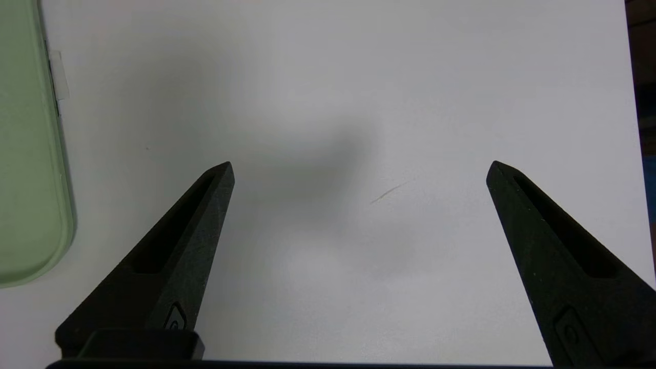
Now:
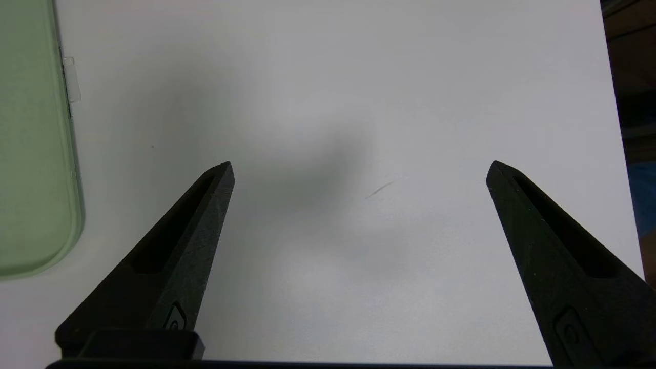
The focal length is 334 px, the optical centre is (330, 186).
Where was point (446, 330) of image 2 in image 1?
[453, 336]
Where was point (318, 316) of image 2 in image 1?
[322, 323]
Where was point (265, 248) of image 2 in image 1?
[266, 253]
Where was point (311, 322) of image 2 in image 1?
[315, 328]
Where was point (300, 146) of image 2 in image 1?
[302, 146]
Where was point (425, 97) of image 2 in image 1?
[434, 93]
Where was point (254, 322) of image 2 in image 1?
[256, 329]
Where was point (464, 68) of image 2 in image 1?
[475, 62]
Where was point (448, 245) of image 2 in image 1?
[456, 249]
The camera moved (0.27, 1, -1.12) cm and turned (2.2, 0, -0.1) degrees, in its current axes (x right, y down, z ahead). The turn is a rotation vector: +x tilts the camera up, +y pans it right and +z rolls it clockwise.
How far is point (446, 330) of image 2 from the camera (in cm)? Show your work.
In image 1: (453, 336)
Lens distortion: small
Without the rotation = (453, 336) rotated by (-2.2, 0, 0.1) degrees = (455, 352)
Disparity in y = 352 - 330 = 22 px
Pixels from centre = 352 - 186 = 166 px
Depth = (focal length * move down - pixels from centre * move ahead) / disparity = (334 * 1 - 166 * (-1.12)) / 22 = (334 - (-185.92)) / 22 = 519.92 / 22 = 23.6 cm
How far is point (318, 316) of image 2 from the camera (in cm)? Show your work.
In image 1: (322, 323)
Lens distortion: small
Without the rotation = (322, 323) rotated by (-2.2, 0, 0.1) degrees = (322, 338)
Disparity in y = 338 - 316 = 22 px
Pixels from centre = 338 - 186 = 152 px
Depth = (focal length * move down - pixels from centre * move ahead) / disparity = (334 * 1 - 152 * (-1.12)) / 22 = (334 - (-170.24)) / 22 = 504.24 / 22 = 22.9 cm
